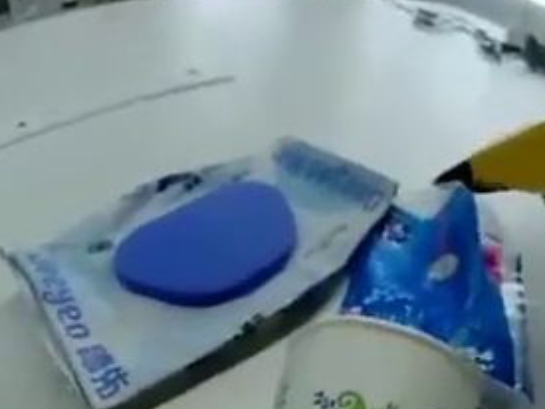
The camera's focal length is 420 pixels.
[request] Tell me the distance from the viewpoint to point (433,350).
[reply] 11.9 cm.
[request] quick q: point (211,4) farther from cam than point (4,137)? Answer yes or no.
[reply] Yes.
[request] What's the range from the camera to point (217,137)?
[reply] Roughly 34.3 cm.
[request] Is point (113,219) nearer to the camera than point (224,26), or the other way round?
[reply] Point (113,219), I think.
[request] Guess how far point (82,203) is from the lens.
[reply] Looks like 26.2 cm.
[request] If you measured straight from point (217,137) to point (82,203) with a ruler, what would you get?
[reply] About 12.6 cm.
